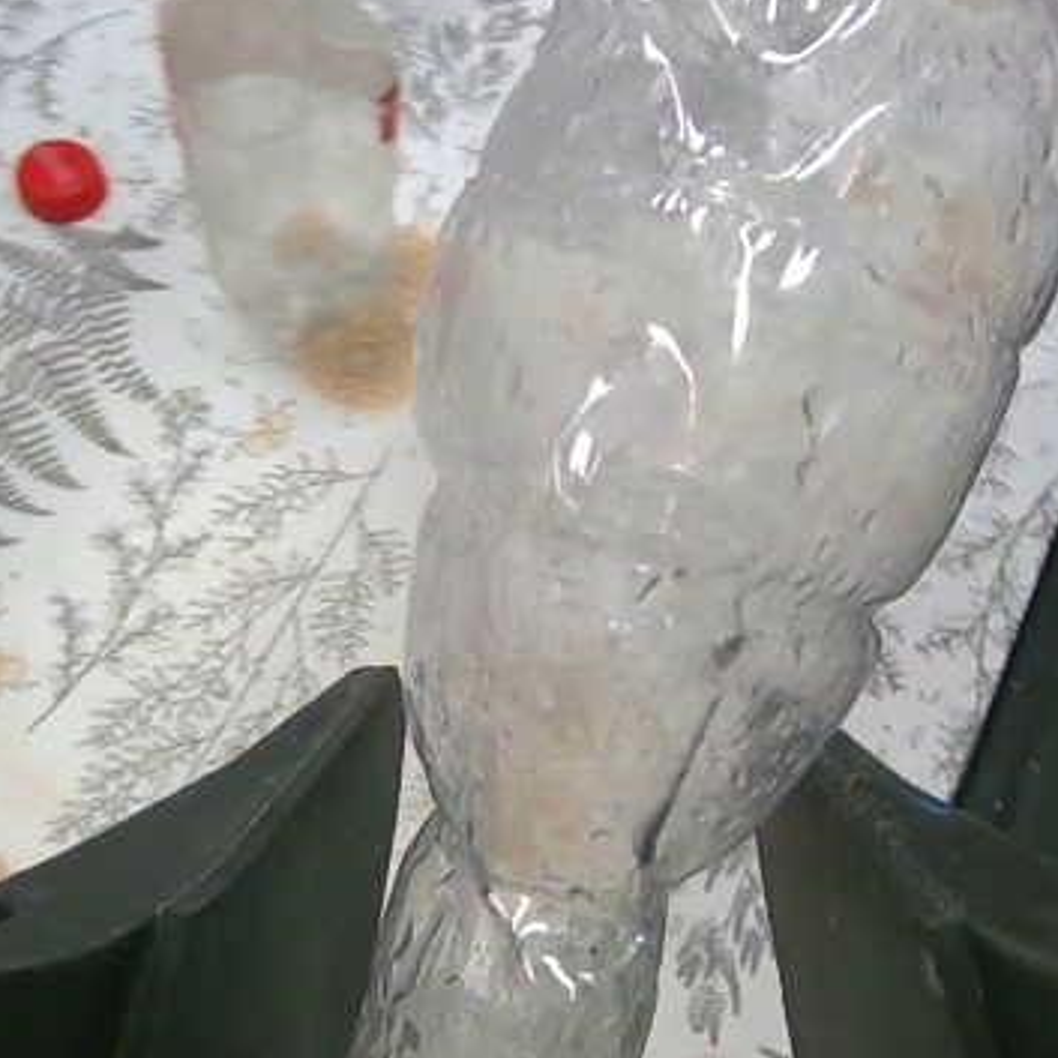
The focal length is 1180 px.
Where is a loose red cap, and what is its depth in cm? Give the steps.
Pixel: (58, 181)
Edges: (16, 181), (109, 181)
Span in pixels = 109 − 16 = 93 px
Physical span ≈ 3.0 cm
Depth = focal length × physical span / span in pixels = 1180 × 3.0 / 93 = 38.1 cm
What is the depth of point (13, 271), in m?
0.398
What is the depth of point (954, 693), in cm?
36.9
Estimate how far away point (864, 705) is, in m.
0.364
